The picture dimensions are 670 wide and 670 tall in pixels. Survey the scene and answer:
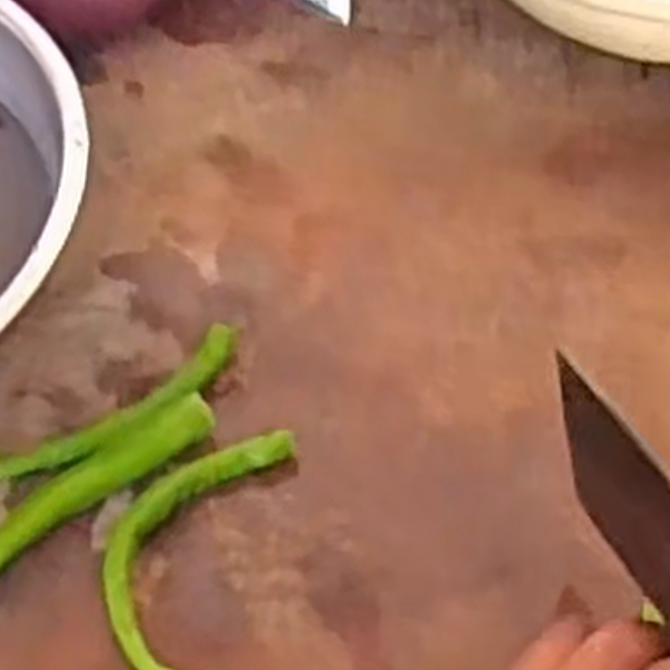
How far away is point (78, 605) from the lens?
18.33 inches

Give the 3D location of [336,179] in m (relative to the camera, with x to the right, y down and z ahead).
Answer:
(0.001, -0.063, 0.568)

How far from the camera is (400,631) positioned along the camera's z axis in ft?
1.492

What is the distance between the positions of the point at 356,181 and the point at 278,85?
63 millimetres

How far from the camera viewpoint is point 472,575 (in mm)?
466

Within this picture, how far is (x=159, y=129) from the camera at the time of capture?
58.8 centimetres

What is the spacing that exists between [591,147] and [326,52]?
0.124 m

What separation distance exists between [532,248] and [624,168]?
5.4 cm

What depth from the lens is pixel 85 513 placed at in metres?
0.485

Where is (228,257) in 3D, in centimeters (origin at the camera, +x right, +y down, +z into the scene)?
(-4.1, -3.0, 54.9)

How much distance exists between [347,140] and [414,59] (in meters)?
0.053

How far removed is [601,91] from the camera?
58.2 cm

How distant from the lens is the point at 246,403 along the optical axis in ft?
1.668

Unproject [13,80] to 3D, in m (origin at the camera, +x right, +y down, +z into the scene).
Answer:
(-0.127, -0.101, 0.561)

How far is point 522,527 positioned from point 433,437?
1.82 inches

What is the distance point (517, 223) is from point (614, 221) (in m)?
0.038

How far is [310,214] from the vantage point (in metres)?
0.559

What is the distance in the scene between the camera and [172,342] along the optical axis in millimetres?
535
